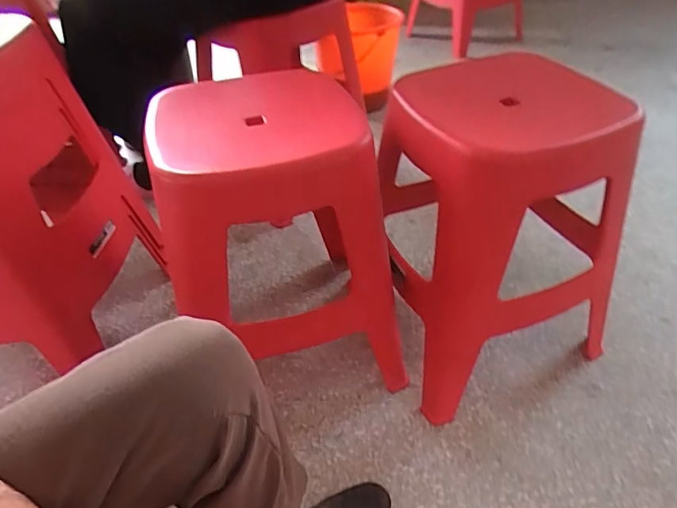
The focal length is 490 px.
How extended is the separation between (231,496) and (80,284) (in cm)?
50.9

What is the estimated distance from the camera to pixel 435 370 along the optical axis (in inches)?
31.73

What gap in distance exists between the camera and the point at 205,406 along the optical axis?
0.382m

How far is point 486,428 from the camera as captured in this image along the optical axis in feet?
2.710

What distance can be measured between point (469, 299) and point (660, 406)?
428 millimetres

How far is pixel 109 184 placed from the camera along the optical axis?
92.1 centimetres

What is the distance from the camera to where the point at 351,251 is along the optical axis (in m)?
0.740

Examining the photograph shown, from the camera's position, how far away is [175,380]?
1.224 feet

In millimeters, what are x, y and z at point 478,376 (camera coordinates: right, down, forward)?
(252, 220, 888)

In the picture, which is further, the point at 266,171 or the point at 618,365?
the point at 618,365

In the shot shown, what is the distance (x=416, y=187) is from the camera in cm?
93.3

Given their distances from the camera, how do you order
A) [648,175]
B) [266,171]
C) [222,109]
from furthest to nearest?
[648,175] > [222,109] > [266,171]

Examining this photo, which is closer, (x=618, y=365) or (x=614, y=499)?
(x=614, y=499)

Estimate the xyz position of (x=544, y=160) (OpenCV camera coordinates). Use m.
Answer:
(0.244, -0.111, 0.587)

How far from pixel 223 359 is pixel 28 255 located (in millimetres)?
513

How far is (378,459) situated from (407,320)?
0.293 m

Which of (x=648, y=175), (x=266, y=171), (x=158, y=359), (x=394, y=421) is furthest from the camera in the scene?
(x=648, y=175)

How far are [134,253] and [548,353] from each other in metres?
0.968

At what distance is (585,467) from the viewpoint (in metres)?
0.776

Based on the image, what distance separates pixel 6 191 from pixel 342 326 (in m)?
0.532

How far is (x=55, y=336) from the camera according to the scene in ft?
2.516

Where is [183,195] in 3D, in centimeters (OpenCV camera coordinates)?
(-19.1, -7.2, 61.0)
